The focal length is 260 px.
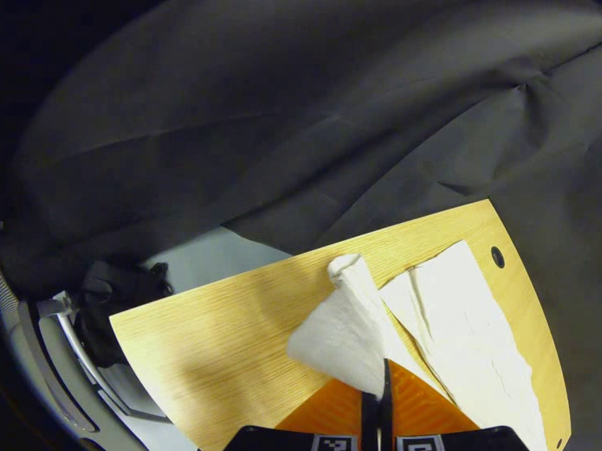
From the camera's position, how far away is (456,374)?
0.250m

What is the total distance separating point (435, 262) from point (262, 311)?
0.268 meters

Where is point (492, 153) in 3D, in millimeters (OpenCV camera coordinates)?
(411, -205, 443)

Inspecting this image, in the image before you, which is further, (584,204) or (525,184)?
(525,184)

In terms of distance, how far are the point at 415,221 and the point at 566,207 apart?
1.377ft

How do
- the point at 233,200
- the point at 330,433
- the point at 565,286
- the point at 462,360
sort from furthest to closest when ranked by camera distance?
1. the point at 233,200
2. the point at 565,286
3. the point at 462,360
4. the point at 330,433

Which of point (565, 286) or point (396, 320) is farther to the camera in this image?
point (565, 286)

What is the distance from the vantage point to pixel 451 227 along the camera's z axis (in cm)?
41.9

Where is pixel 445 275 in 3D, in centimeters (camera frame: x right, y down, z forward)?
(21.6, 8.5, 33.8)

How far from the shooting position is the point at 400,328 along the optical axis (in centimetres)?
26.6

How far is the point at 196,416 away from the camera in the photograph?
0.475 feet

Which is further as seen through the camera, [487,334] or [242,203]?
[242,203]

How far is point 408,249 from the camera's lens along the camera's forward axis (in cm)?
34.1

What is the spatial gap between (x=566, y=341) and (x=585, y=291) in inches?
8.09

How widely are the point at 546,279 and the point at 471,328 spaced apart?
0.393 meters

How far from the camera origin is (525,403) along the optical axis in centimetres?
24.3

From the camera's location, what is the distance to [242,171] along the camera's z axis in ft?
2.118

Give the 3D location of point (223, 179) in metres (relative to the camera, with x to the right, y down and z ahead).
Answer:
(-0.211, -0.137, 0.659)

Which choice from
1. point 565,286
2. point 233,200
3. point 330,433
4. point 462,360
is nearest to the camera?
point 330,433

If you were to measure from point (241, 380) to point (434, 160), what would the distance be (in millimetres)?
585

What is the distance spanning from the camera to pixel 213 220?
33.31 inches

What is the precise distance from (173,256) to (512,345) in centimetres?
106.9

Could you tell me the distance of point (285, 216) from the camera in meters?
0.890
